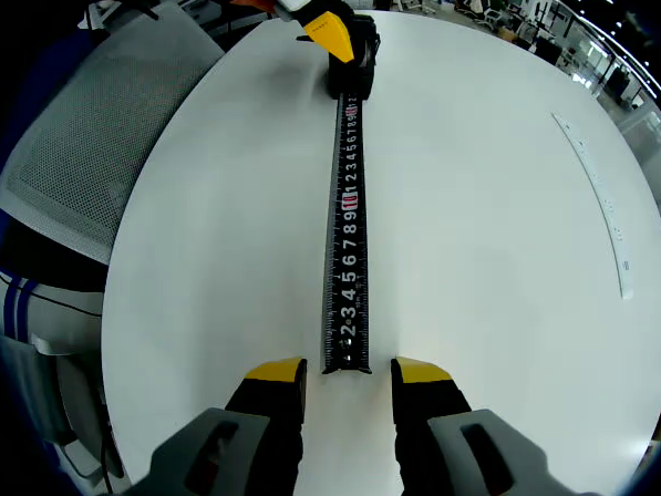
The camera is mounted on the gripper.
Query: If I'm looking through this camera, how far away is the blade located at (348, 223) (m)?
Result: 0.143 m from the camera.
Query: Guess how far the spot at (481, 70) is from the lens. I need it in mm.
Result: About 232 mm.
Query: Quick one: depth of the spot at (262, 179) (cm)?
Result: 17.5 cm or so.
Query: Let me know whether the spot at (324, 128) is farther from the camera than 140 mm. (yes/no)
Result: yes
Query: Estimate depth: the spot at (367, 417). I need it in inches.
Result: Estimated at 4.4 in.
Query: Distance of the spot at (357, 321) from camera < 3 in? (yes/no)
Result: no
